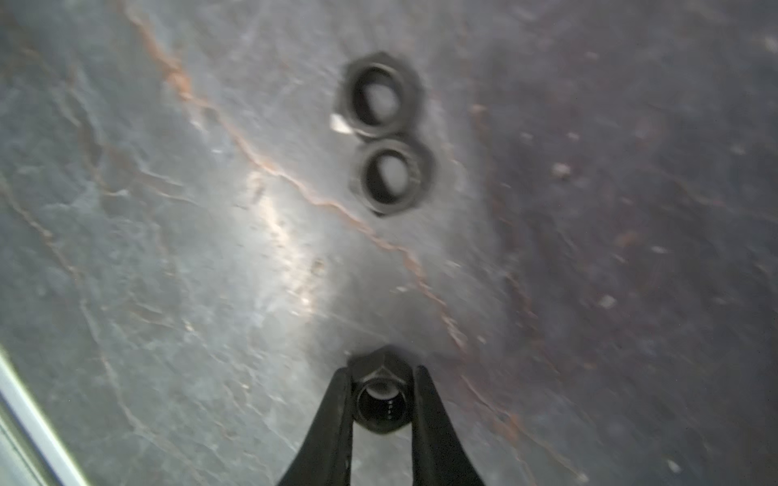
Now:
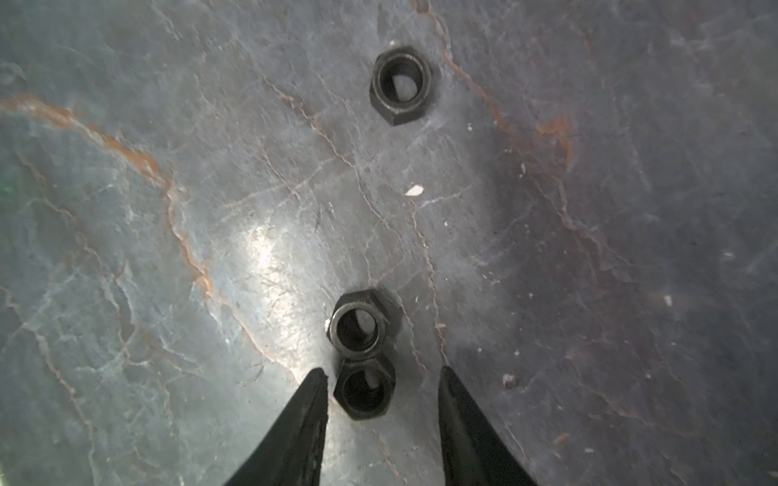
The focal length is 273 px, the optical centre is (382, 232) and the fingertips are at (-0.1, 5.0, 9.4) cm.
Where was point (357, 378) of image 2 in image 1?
[377, 174]
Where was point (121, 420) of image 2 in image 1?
[109, 263]
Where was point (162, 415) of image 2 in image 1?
[154, 252]
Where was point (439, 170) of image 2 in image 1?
out of view
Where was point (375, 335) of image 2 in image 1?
[396, 112]
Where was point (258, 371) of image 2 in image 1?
[258, 188]
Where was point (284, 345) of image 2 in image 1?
[287, 153]
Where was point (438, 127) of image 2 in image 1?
out of view
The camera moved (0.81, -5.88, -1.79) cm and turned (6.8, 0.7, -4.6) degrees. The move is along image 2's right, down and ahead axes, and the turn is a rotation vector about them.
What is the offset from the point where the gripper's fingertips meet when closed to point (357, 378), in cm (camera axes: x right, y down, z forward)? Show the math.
In image 1: (377, 174)
Lens distortion: small
With the camera's turn undone = (377, 174) rotated by (-6.8, -0.7, 4.6) degrees = (377, 207)
Disparity in y = 207 - 378 = -171 px
Pixels from centre = 207 - 232 = -25 px
Depth = (focal length · move down - pixels from centre · move ahead) / disparity = (273 · (-5.88) - (-25) · (-1.79)) / (-171) = (-1605.24 - 44.75) / (-171) = -1649.99 / (-171) = 9.6 cm
Right of the camera ≈ -0.9 cm
Down from the camera ≈ 4.9 cm
From the fingertips = (right, down, depth) - fingertips = (-0.9, 4.9, 9.6) - (-0.1, 5.0, 9.4) = (-0.8, -0.1, 0.2) cm
Between the fingers? yes
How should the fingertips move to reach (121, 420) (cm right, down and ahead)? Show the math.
In image 1: (109, 263)
Lens distortion: small
With the camera's turn undone = (109, 263) rotated by (-6.8, -0.7, 4.6) degrees = (95, 274)
Disparity in y = 274 - 420 = -146 px
Pixels from centre = 274 - 232 = 42 px
Depth = (focal length · move down - pixels from centre · move ahead) / disparity = (273 · (-5.88) - 42 · (-1.79)) / (-146) = (-1605.24 - (-75.18)) / (-146) = -1530.06 / (-146) = 10.5 cm
Right of the camera ≈ -10.1 cm
Down from the camera ≈ 6.8 cm
From the fingertips = (right, down, depth) - fingertips = (-10.1, 6.8, 10.5) - (-0.1, 5.0, 9.4) = (-10.0, 1.8, 1.1) cm
Between the fingers? no
